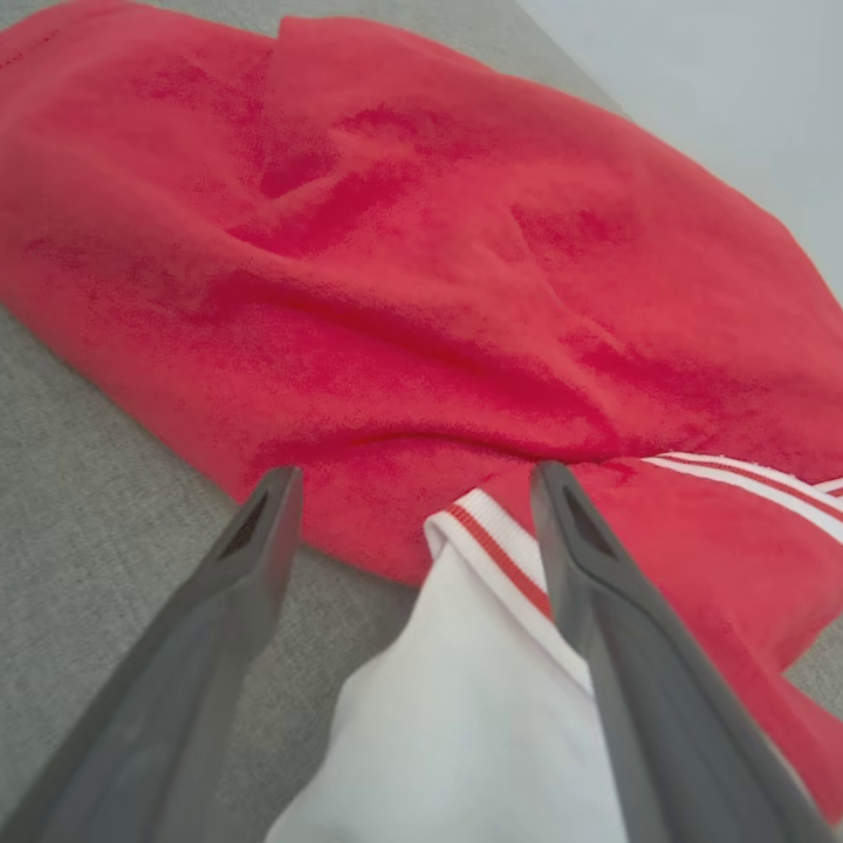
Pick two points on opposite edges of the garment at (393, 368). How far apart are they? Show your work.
True size ~ 14.3 cm
Opposite edges: (304, 535), (544, 88)
Size in the image = sqrt((544 - 304)**2 + (535 - 88)**2) = 507 px
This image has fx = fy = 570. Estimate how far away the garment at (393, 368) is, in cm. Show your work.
Distance from the camera = focal length * true size / size in the image = 570 * 14.3 / 507 = 16.1 cm
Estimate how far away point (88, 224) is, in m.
0.143
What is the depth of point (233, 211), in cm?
15.9
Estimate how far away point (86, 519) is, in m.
0.143
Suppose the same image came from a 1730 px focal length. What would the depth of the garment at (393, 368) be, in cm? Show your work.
Distance from the camera = focal length * true size / size in the image = 1730 * 14.3 / 507 = 48.8 cm
